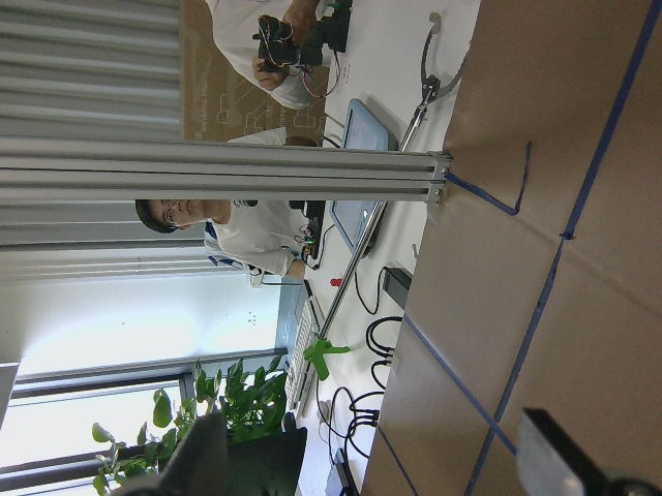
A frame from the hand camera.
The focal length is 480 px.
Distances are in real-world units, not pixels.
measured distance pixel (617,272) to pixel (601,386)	10.9 centimeters
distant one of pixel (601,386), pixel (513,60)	pixel (513,60)
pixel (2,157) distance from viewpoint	44.7 centimeters
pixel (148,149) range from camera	50.0 centimeters
